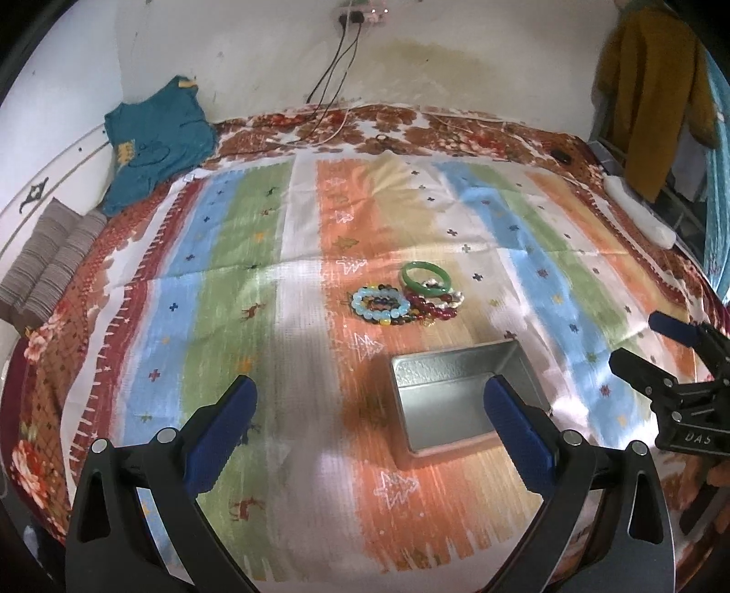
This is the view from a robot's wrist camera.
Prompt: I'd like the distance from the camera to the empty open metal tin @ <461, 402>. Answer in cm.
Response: 28 cm

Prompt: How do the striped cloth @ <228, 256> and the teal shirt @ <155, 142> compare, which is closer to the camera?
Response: the striped cloth

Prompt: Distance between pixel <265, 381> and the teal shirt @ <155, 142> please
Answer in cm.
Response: 87 cm

